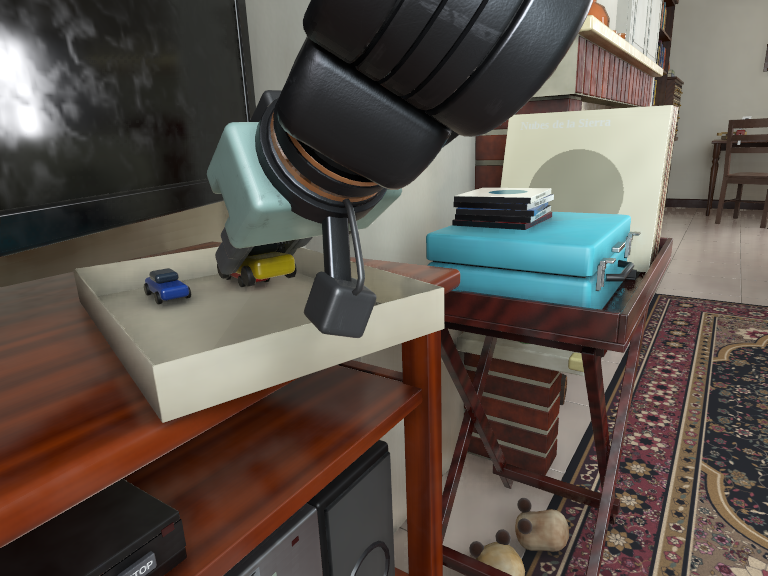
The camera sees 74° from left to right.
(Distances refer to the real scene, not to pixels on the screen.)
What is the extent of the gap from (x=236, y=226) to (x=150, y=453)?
15.4cm

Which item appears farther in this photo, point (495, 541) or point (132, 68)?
point (495, 541)

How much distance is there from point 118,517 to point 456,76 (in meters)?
0.39

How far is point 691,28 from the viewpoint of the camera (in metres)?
5.55

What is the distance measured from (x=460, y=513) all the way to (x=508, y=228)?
791 mm

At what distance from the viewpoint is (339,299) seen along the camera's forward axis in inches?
8.99

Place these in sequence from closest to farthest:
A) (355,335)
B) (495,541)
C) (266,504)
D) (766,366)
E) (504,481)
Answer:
(355,335) → (266,504) → (495,541) → (504,481) → (766,366)

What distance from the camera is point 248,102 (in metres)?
0.82

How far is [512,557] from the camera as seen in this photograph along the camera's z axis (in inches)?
40.17

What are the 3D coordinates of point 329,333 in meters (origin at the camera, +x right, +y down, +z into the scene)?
(-0.025, 0.021, 0.233)

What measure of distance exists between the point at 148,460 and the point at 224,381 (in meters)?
0.06

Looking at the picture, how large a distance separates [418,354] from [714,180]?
5800 millimetres

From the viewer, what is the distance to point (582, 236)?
72.3 cm

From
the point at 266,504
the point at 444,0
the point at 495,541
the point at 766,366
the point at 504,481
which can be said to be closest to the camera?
the point at 444,0

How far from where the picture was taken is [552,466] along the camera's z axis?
4.658 ft

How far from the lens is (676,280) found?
3.12m

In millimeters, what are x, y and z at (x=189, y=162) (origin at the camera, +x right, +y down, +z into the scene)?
(-253, -163, 664)

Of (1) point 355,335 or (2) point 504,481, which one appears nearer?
(1) point 355,335

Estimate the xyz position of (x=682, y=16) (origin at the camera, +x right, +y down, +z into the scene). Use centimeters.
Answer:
(325.4, -296.0, 557.1)

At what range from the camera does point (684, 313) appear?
2.54m

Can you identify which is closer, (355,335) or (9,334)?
(355,335)

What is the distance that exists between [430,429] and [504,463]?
680mm

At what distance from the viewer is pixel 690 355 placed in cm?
206.8
